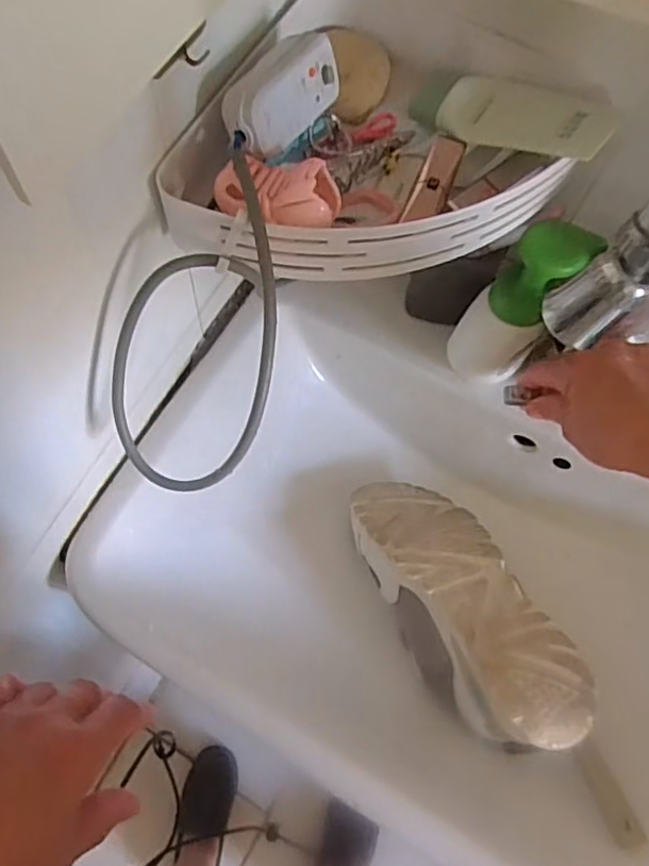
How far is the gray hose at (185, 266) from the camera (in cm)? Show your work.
Opposite edges: (235, 148), (168, 490)
Physical size across the view ≈ 22.3 cm
Apparent size = sqrt((235 - 168)^2 + (490 - 148)^2) = 349 px
Focal length ≈ 640 px
Depth = focal length * physical size / apparent size = 640 * 22.3 / 349 = 40.9 cm
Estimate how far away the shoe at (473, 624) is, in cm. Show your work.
Opposite edges: (388, 482), (564, 749)
Physical size across the view ≈ 29.6 cm
Apparent size = sqrt((564 - 388)^2 + (749 - 482)^2) = 320 px
Depth = focal length * physical size / apparent size = 640 * 29.6 / 320 = 59.2 cm
